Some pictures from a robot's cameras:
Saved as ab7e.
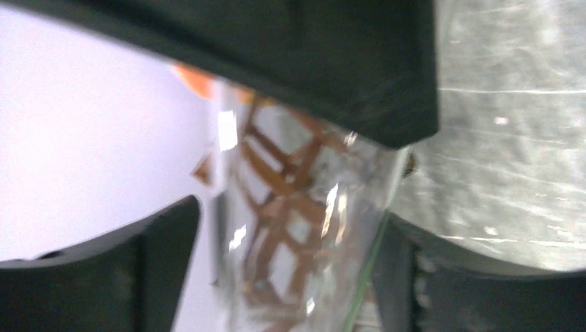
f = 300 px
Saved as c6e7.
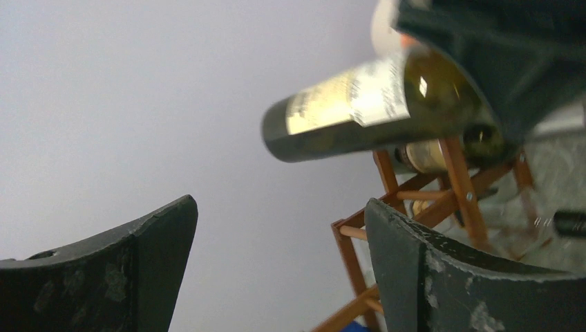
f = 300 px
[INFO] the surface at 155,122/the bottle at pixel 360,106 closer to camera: the bottle at pixel 360,106
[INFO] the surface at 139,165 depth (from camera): 54.3 centimetres
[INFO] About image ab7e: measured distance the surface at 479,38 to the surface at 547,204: 17.0 centimetres
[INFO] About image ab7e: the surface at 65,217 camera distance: 52.4 centimetres
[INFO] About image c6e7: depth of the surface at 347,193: 66.3 centimetres
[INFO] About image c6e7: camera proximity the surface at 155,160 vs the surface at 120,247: the surface at 120,247
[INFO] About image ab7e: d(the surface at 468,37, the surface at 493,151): 12.0 centimetres
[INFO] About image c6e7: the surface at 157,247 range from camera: 10.6 centimetres
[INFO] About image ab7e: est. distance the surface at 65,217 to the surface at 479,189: 63.9 centimetres
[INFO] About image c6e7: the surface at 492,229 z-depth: 34.8 centimetres
